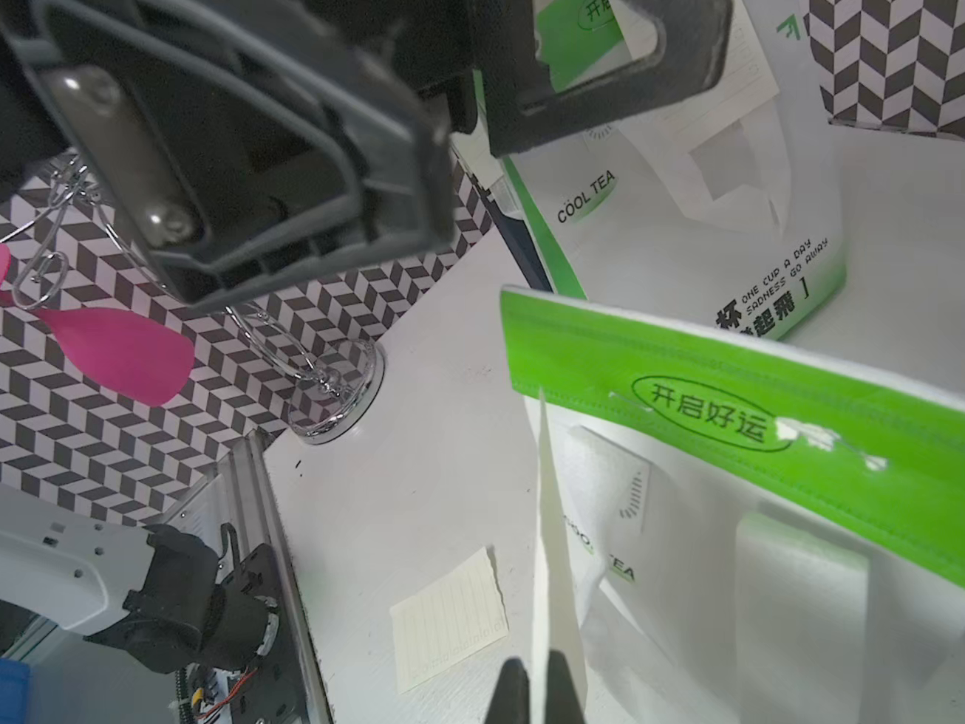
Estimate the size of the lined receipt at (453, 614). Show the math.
Real size ≈ 9.8 cm
Opposite edges: (395, 647), (498, 589)
Apparent size = √((498 − 395)² + (647 − 589)²) = 118 px
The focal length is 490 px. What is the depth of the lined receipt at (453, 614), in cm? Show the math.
Depth = focal length × real size ÷ apparent size = 490 × 9.8 ÷ 118 = 40.7 cm
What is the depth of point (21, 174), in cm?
11.9
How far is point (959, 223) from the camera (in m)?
0.388
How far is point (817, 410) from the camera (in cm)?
9.4
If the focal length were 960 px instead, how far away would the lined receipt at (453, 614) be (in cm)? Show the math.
Depth = focal length × real size ÷ apparent size = 960 × 9.8 ÷ 118 = 79.7 cm
